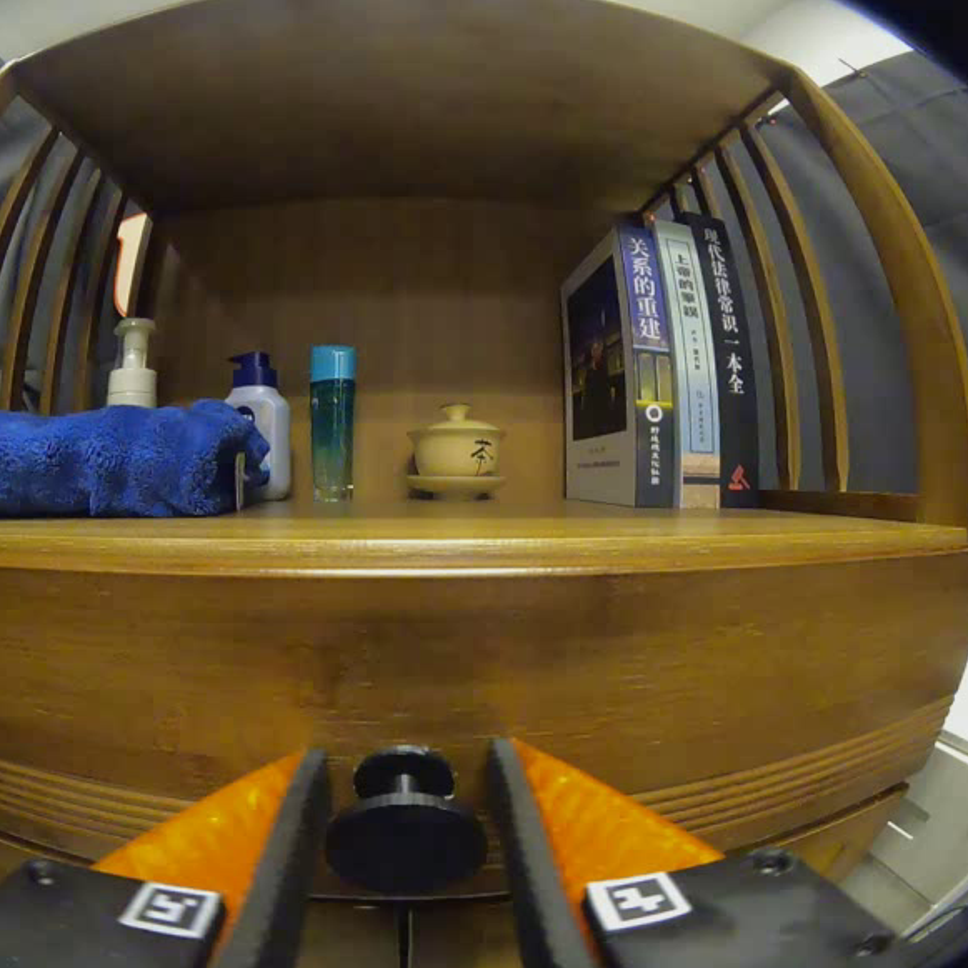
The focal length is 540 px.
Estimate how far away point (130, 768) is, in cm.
14.8
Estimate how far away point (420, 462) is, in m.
0.470
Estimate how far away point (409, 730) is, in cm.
14.8
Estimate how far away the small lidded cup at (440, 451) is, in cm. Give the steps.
Actual span ≈ 7.7 cm
Endpoints: (410, 450), (498, 453)
Span in the image = √((498 - 410)² + (453 - 450)²) = 88 px
Distance from the camera = focal length · actual span / span in the image = 540 · 7.7 / 88 = 47.2 cm
